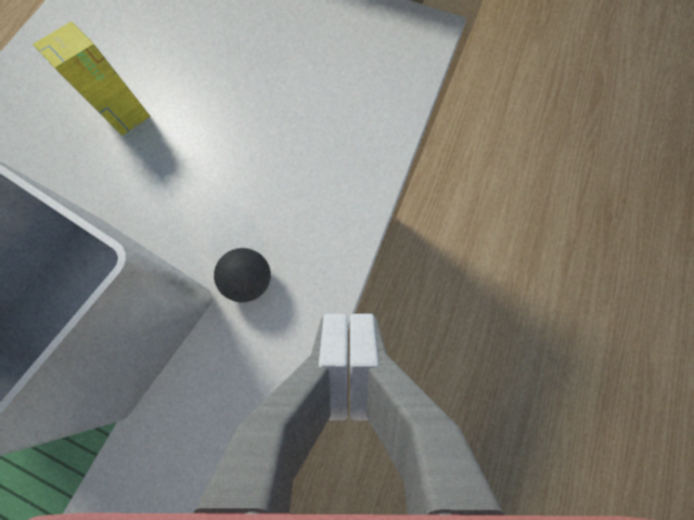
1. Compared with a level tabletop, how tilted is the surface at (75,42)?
0 degrees
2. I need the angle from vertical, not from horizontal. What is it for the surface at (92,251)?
90 degrees
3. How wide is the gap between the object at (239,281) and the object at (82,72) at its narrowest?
0.197 meters
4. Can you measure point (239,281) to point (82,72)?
0.234 meters
